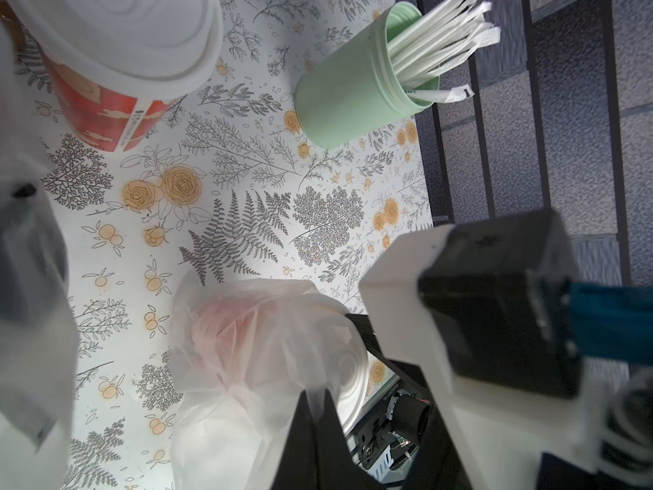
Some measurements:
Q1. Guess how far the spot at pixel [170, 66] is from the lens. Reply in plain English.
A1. From the lens, the spot at pixel [170, 66] is about 125 millimeters away.

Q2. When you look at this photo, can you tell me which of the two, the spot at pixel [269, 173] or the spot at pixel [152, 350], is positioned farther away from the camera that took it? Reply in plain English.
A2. Out of the spot at pixel [269, 173] and the spot at pixel [152, 350], the one further from the camera is the spot at pixel [269, 173].

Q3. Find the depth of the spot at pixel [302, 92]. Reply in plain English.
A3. Looking through the camera, the spot at pixel [302, 92] is about 382 millimeters away.

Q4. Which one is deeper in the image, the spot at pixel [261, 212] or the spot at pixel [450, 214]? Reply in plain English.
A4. Between the spot at pixel [450, 214] and the spot at pixel [261, 212], the one lying at greater depth is the spot at pixel [450, 214].

